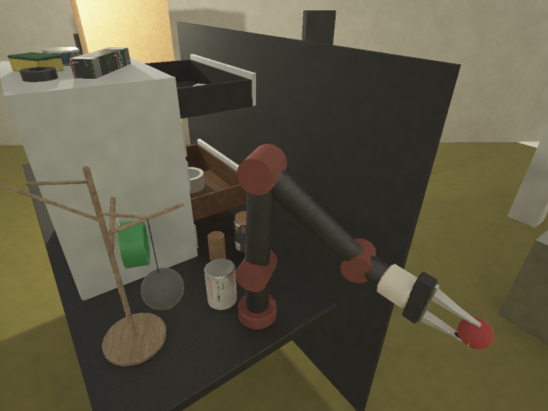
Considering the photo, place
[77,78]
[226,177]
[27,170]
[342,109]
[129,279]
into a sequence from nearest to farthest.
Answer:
[77,78]
[129,279]
[342,109]
[226,177]
[27,170]

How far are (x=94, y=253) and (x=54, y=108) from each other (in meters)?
0.35

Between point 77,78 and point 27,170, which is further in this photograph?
point 27,170

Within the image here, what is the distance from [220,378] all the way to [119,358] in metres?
0.22

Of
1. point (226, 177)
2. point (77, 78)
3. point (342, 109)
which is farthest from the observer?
point (226, 177)

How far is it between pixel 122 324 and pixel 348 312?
0.79m

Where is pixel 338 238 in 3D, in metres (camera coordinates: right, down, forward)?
(0.135, 0.069, 0.723)

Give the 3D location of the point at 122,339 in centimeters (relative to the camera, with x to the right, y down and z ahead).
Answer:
(-33.7, 29.7, 76.5)

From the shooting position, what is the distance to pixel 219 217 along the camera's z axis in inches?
47.80

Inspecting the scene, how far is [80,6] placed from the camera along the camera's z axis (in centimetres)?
191.8

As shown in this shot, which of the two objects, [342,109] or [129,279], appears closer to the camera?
[129,279]

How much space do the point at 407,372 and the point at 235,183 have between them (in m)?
1.20

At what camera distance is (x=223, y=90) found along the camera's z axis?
2.864 ft

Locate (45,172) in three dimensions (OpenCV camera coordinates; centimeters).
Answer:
(-46.3, -6.7, 70.2)

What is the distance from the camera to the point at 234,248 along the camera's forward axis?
1.07 meters

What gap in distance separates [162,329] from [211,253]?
10.44 inches

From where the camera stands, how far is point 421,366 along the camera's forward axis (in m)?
1.61

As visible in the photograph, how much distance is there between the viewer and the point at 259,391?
4.903ft

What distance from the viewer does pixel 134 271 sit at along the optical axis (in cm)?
92.7

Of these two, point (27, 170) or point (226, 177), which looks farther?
point (27, 170)

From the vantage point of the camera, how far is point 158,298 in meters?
0.53

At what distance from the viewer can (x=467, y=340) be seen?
65.1 centimetres

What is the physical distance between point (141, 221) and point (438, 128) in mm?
673
